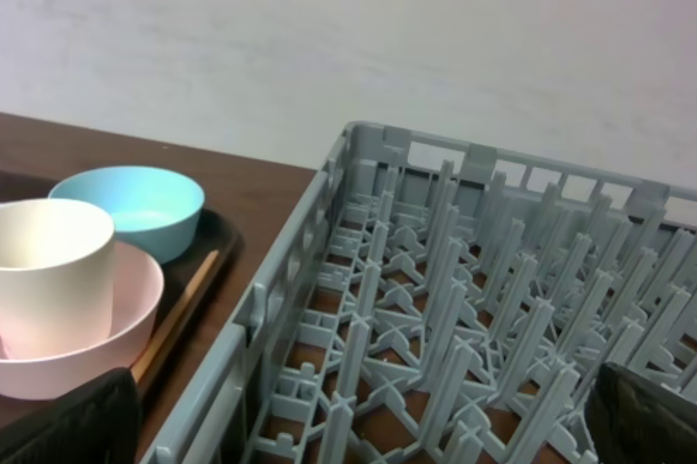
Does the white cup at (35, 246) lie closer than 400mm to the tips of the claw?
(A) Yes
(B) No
(A)
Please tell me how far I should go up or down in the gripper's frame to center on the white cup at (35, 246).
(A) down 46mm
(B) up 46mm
(A)
